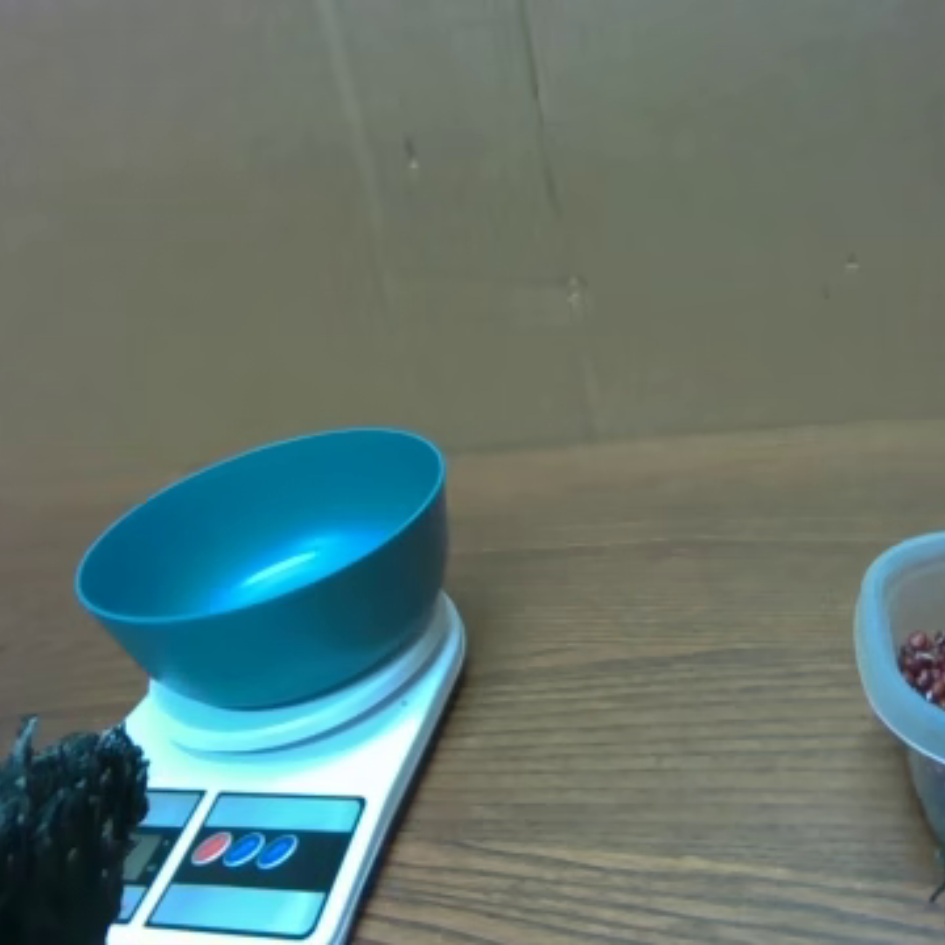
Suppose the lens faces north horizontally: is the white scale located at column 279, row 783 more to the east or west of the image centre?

west

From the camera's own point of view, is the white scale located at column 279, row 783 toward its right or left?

left

